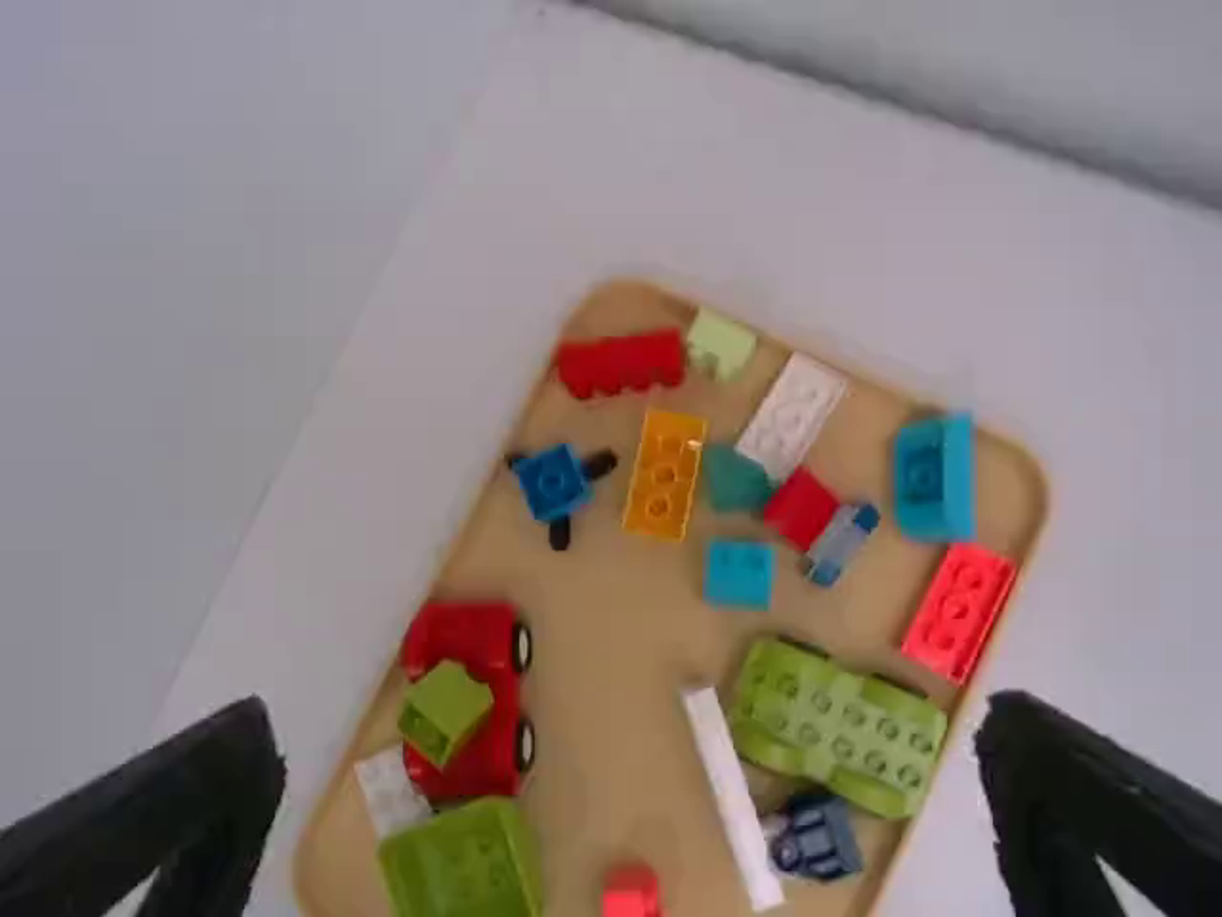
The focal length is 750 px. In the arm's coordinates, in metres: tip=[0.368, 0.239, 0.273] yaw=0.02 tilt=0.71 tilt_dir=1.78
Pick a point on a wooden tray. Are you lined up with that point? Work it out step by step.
Wooden tray: at (611, 671)
Where the gripper would land, going straight down: (722, 668)
Error right in the image ≈ -0.057 m
Error up in the image ≈ -0.002 m
Image right, in the arm's axes = (cos(yaw), sin(yaw)) = (cos(0.02), sin(0.02)) = (1.000, 0.020)
Image up, in the arm's axes = (-sin(yaw), cos(yaw)) = (-0.020, 1.000)
Move = error right * image right + error up * image up = -0.057 * (1.000, 0.020) + (-0.002) * (-0.020, 1.000) = (-0.057, -0.003) m
New position = tip + move = (0.368, 0.239) + (-0.057, -0.003) = (0.311, 0.236) m
Distance to move = sqrt((-0.057)^2 + (-0.003)^2) = 0.057 m
Lined up (within 0.02 m)? 0.057 >= 0.02, so no
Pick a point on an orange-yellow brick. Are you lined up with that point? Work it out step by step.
Orange-yellow brick: at (665, 474)
Where the gripper would land, going straight down: (722, 668)
Error right in the image ≈ -0.024 m
Error up in the image ≈ 0.097 m
Image right, in the arm's axes = (cos(yaw), sin(yaw)) = (cos(0.02), sin(0.02)) = (1.000, 0.020)
Image up, in the arm's axes = (-sin(yaw), cos(yaw)) = (-0.020, 1.000)
Move = error right * image right + error up * image up = -0.024 * (1.000, 0.020) + 0.097 * (-0.020, 1.000) = (-0.026, 0.097) m
New position = tip + move = (0.368, 0.239) + (-0.026, 0.097) = (0.342, 0.336) m
Distance to move = sqrt((-0.026)^2 + 0.097^2) = 0.100 m
Lined up (within 0.02 m)? 0.100 >= 0.02, so no
